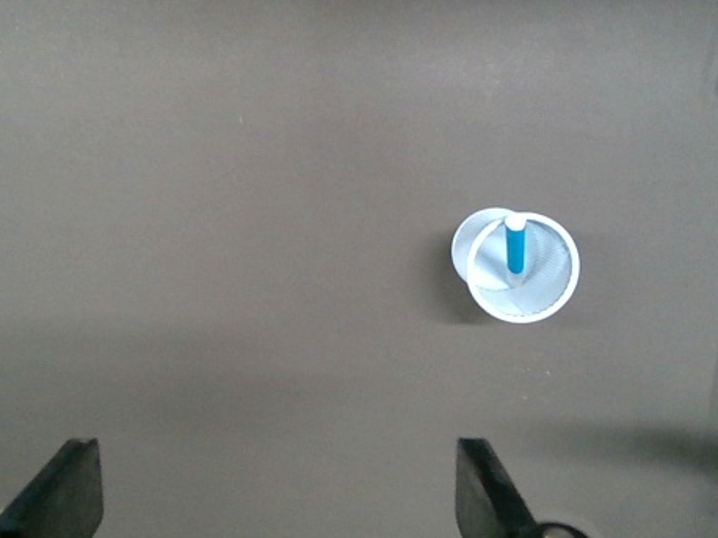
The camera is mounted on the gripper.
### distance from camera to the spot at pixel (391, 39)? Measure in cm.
55.5 cm

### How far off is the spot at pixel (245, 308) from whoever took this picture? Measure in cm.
60.7 cm

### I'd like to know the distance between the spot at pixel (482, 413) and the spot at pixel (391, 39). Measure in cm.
37.3 cm

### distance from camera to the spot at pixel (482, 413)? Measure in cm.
62.5 cm

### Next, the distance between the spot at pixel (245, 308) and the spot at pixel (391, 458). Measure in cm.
21.6 cm

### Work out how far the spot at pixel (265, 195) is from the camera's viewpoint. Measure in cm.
58.4 cm

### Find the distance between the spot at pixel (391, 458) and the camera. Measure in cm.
63.6 cm

